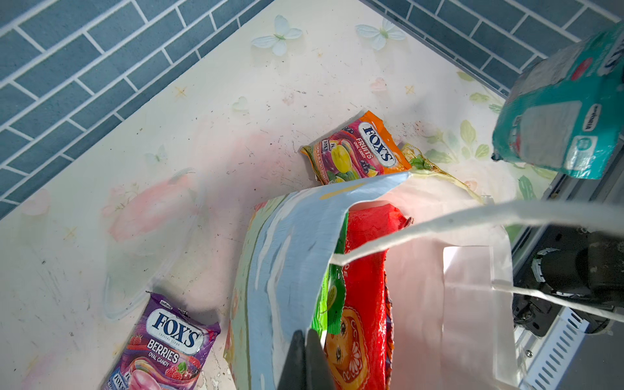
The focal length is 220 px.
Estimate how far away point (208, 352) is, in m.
0.332
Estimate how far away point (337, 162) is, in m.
0.374
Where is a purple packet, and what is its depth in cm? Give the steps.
Location: (161, 360)
Endpoints: (128, 340), (198, 375)
Size in the image = √((198 - 128)² + (375 - 340)²) = 78 px
True size ≈ 12.0 cm
Depth = focal length · true size / size in the image = 220 · 12.0 / 78 = 33.8 cm
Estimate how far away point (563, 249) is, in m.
0.362
